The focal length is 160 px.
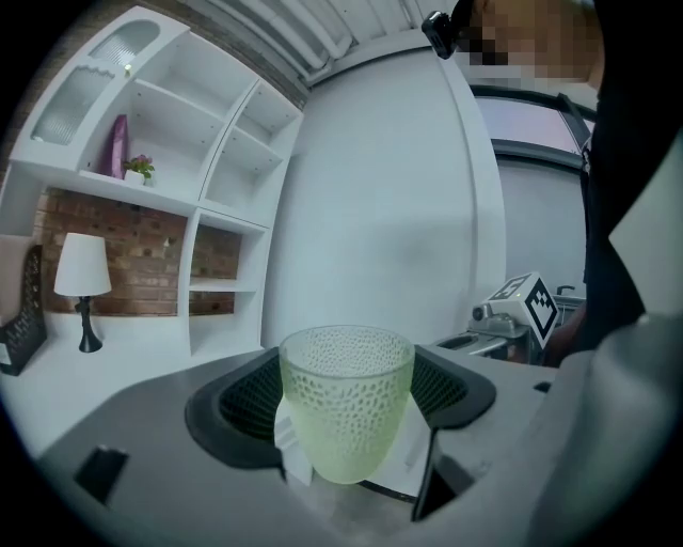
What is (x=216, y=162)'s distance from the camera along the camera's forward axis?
38.7 centimetres

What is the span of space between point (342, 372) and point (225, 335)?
0.752 metres

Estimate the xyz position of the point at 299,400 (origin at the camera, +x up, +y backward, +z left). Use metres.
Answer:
(-0.061, -0.063, 0.021)

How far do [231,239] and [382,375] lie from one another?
94.3 centimetres

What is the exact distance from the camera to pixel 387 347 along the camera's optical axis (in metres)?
0.095

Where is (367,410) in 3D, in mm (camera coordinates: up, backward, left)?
(-60, -56, -10)

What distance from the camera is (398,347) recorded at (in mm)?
90

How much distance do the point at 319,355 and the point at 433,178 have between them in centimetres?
66.2

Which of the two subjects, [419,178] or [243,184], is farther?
[243,184]

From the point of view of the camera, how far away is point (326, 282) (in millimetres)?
687

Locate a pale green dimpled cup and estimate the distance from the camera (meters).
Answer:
(344, 399), 0.055 meters

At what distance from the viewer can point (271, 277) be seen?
0.866 metres

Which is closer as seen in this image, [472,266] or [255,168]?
[472,266]

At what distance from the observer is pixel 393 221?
56.9cm

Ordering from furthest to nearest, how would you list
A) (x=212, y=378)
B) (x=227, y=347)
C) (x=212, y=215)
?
1. (x=227, y=347)
2. (x=212, y=215)
3. (x=212, y=378)

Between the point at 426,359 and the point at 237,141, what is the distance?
0.825m

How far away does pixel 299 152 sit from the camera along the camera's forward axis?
87.1cm

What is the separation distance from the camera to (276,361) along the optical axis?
75 millimetres
